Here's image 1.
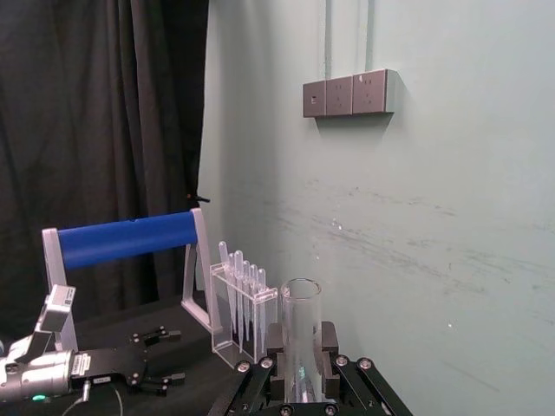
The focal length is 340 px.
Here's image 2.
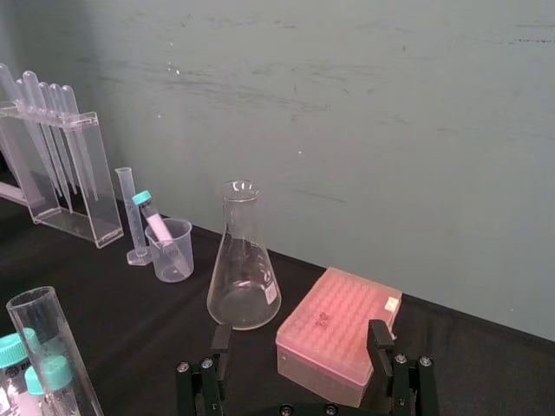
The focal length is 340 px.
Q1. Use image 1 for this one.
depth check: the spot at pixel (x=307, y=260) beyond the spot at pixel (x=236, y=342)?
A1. Yes.

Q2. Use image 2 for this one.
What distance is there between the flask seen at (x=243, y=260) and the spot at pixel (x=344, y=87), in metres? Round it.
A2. 0.41 metres.

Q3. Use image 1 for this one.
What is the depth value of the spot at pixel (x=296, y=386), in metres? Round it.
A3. 0.15 metres.

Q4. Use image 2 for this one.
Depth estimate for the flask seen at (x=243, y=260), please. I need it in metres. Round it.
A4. 0.35 metres.

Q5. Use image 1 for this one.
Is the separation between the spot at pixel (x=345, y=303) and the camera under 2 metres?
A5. Yes.

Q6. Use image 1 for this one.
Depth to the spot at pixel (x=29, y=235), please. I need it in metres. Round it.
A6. 1.14 metres.

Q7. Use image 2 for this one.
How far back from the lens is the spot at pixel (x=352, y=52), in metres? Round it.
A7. 0.59 metres.

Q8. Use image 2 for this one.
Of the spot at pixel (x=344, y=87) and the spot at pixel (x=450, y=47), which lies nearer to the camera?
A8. The spot at pixel (x=450, y=47).

